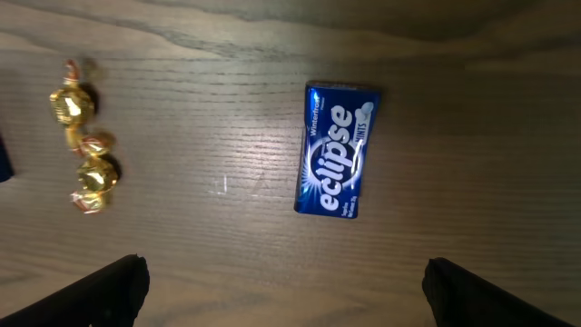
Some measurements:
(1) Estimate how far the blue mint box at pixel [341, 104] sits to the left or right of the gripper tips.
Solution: Right by 25 mm.
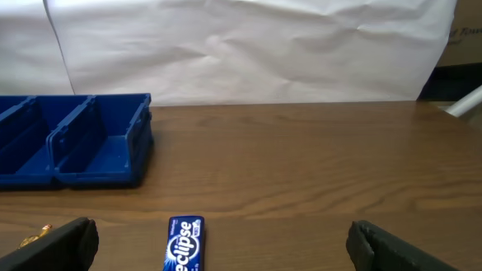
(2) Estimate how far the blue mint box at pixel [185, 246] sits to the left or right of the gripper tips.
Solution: Left by 41 mm.
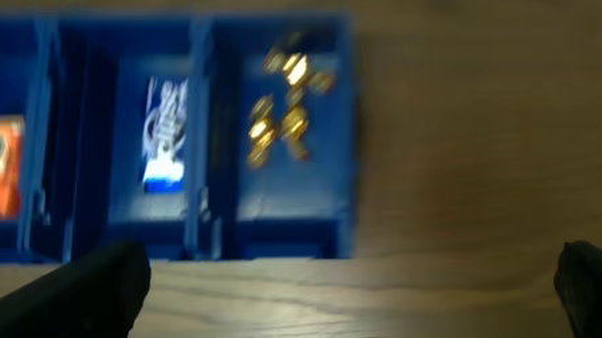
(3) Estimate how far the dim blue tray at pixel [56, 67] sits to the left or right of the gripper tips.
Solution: Left by 199 mm.
